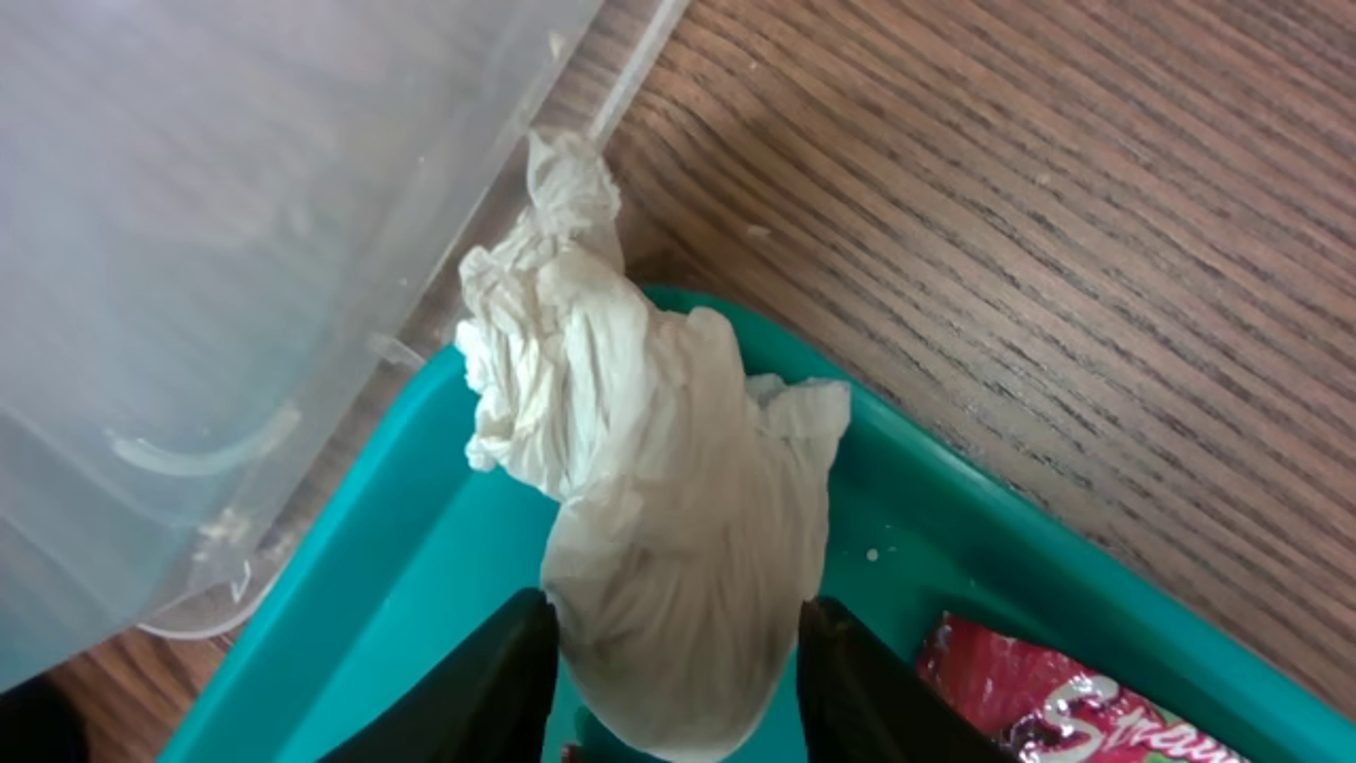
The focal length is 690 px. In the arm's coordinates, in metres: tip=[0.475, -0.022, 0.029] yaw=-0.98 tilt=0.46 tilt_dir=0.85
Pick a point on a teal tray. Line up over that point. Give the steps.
Teal tray: at (420, 549)
Going straight down, the gripper lands at: (673, 627)
Error right in the picture ≈ -0.054 m
Error up in the picture ≈ 0.000 m
Picture right, in the arm's axes = (cos(yaw), sin(yaw)) = (cos(-0.98), sin(-0.98)) = (0.557, -0.830)
Picture up, in the arm's axes = (-sin(yaw), cos(yaw)) = (0.830, 0.557)
Move = error right * picture right + error up * picture up = -0.054 * (0.557, -0.830) + 0.000 * (0.830, 0.557) = (-0.030, 0.045) m
New position = tip + move = (0.475, -0.022) + (-0.030, 0.045) = (0.445, 0.023) m
Distance to move = sqrt((-0.030)^2 + 0.045^2) = 0.054 m
Lined up to begin with (within 0.02 m)? 0.054 >= 0.02, so no
